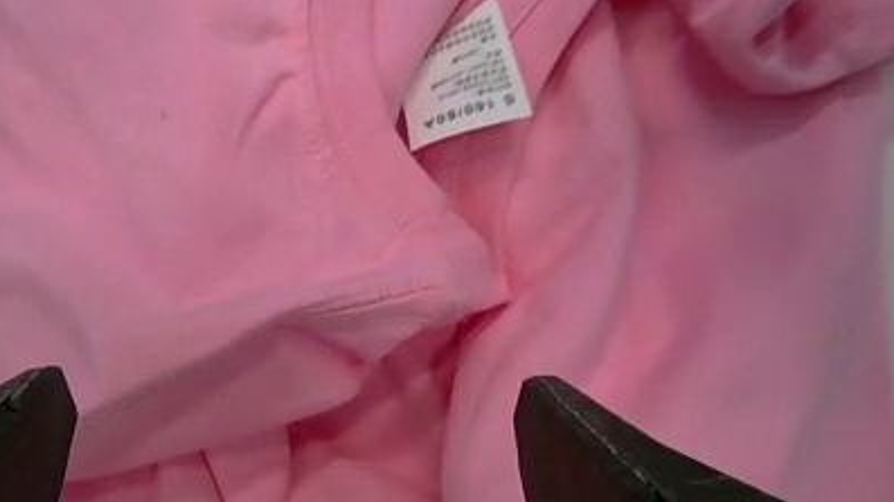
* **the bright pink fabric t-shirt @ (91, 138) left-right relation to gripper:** left
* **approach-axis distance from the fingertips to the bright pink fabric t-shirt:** 76 millimetres
